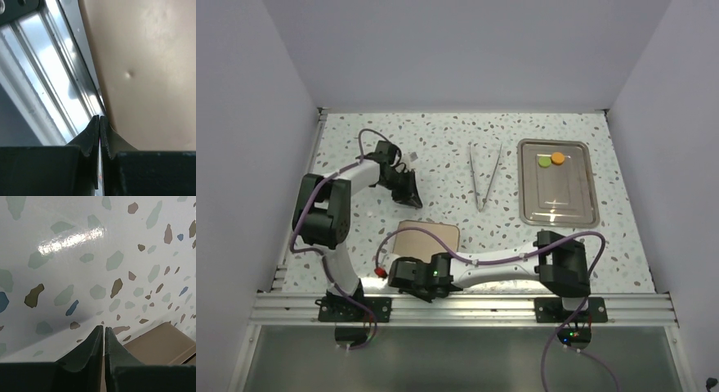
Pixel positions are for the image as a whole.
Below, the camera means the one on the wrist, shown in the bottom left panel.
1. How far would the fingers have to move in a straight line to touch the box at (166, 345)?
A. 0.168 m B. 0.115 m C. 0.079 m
B. 0.115 m
